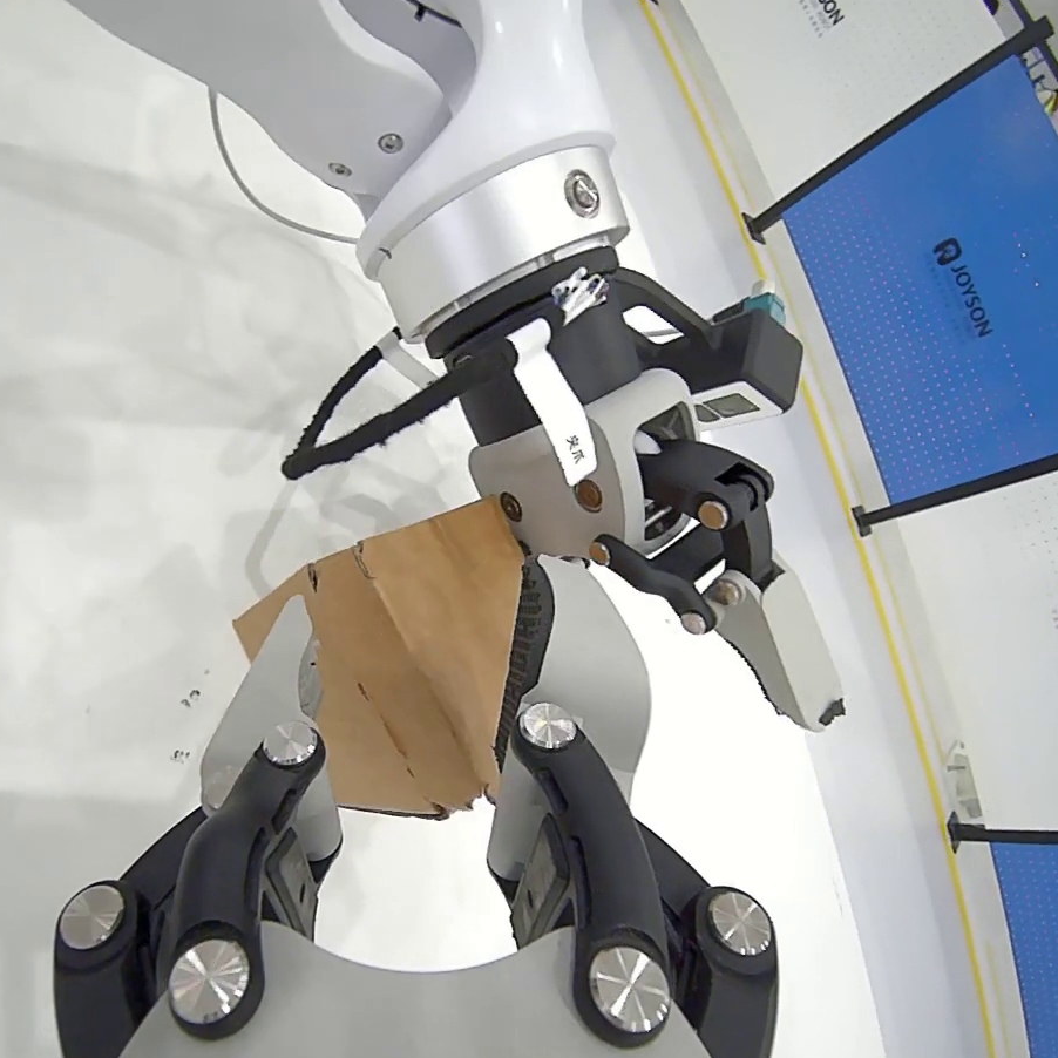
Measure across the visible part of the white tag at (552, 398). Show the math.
Physical span ≈ 4.4 cm
Edges: (522, 327), (585, 475)
Apparent span = √((585 − 522)² + (475 − 327)²) = 161 px
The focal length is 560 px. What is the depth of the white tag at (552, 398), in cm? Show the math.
Depth = focal length × physical span ÷ apparent span = 560 × 4.4 ÷ 161 = 15.3 cm
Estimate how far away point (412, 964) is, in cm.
22.4
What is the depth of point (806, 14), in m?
1.96
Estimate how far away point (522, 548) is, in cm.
19.9
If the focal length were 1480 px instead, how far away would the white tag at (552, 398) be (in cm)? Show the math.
Depth = focal length × physical span ÷ apparent span = 1480 × 4.4 ÷ 161 = 40.4 cm
